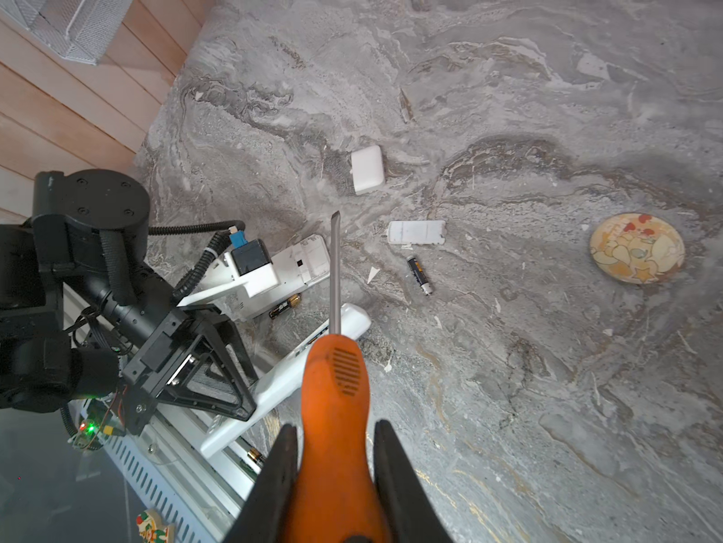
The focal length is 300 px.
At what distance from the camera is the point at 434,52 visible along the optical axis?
1.280ft

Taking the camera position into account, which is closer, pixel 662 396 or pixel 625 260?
pixel 662 396

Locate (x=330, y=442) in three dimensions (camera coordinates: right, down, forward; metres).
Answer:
(-0.008, 0.039, 0.074)

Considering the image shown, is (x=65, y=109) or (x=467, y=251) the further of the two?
(x=65, y=109)

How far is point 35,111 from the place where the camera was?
1.531 feet

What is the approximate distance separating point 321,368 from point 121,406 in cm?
46.3

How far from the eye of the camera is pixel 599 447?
252mm

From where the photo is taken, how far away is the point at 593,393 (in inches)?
10.26

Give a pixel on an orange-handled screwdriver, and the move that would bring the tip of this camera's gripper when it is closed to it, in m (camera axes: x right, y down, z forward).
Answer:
[333, 376], offset (0.002, -0.021, -0.009)

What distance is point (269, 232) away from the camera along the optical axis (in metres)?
0.401

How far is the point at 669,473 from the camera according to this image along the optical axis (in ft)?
0.782

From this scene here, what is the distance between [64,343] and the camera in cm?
33.3

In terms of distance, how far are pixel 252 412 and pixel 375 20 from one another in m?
0.503

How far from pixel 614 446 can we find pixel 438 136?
0.307 metres

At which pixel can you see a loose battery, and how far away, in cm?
(419, 275), 31.6 cm

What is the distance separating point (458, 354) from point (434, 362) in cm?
2.4

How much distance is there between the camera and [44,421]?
1.472ft

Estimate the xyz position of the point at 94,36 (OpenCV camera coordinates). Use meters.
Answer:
(-0.407, -0.335, 0.415)
